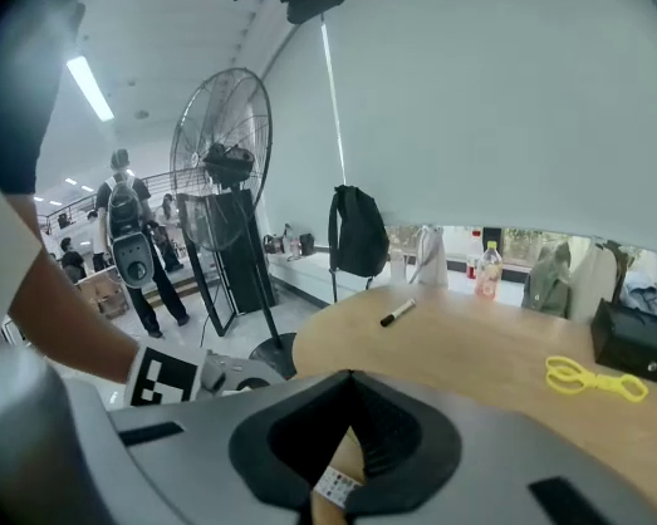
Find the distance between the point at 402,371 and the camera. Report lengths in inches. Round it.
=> 11 in.
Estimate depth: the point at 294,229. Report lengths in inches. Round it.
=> 80 in.
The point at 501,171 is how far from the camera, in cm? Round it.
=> 50 cm.
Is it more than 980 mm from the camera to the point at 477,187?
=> Nope.
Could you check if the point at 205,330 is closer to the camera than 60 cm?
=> Nope.
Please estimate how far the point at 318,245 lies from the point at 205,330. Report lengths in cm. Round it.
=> 127 cm.
